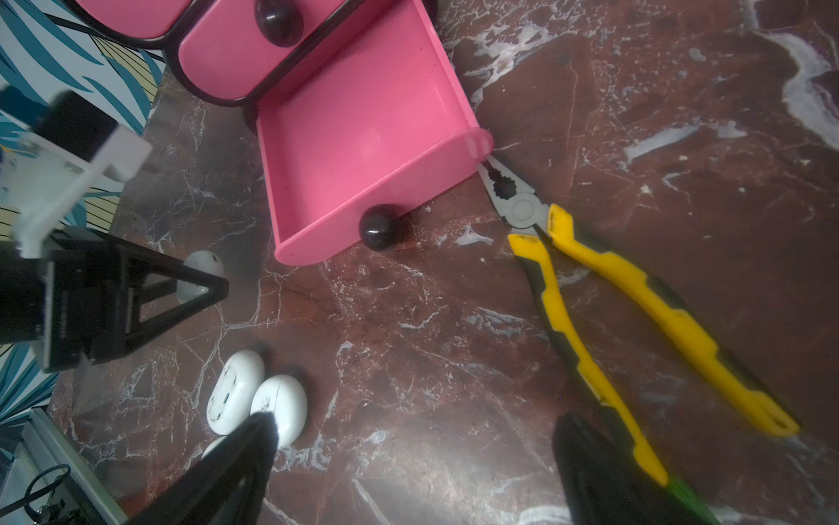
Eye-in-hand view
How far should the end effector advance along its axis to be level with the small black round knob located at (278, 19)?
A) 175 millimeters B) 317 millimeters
A
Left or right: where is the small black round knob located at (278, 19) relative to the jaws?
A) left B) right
A
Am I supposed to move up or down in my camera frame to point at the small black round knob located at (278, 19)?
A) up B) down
A
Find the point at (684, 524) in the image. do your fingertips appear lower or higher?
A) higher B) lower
A
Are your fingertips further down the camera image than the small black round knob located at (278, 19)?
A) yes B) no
A
